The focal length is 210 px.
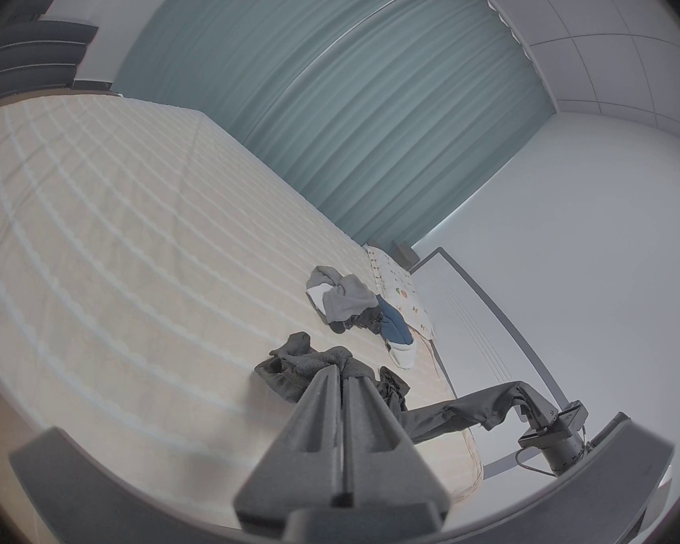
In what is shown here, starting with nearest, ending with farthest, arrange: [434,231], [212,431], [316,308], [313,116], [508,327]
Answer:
[212,431]
[316,308]
[508,327]
[313,116]
[434,231]

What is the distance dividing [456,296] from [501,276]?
307mm

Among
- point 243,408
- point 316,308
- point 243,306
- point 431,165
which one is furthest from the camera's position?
point 431,165

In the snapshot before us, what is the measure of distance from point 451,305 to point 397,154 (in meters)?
1.191

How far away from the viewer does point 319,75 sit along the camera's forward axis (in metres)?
1.105

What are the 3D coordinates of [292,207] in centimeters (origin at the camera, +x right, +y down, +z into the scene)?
(-24.4, -33.4, 102.8)

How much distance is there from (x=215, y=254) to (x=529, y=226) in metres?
1.659

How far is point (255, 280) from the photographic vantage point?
1.567 ft

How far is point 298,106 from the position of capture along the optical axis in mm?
1225

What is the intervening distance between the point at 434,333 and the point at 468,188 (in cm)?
136.7

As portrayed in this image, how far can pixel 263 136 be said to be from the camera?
1.326 meters

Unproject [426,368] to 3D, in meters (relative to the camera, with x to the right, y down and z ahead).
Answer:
(0.407, 0.461, 0.887)

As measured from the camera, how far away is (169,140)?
527 mm

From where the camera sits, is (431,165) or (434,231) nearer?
(431,165)

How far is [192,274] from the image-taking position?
349mm

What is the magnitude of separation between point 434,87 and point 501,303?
5.283ft

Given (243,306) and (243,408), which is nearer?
(243,408)

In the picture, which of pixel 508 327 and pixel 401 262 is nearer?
pixel 508 327

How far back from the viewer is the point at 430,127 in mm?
1336

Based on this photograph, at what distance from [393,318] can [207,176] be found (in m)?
0.839

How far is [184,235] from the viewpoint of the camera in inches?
15.08

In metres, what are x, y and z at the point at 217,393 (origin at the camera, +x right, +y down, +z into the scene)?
(-0.181, 0.182, 0.255)

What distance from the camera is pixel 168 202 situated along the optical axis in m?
0.391
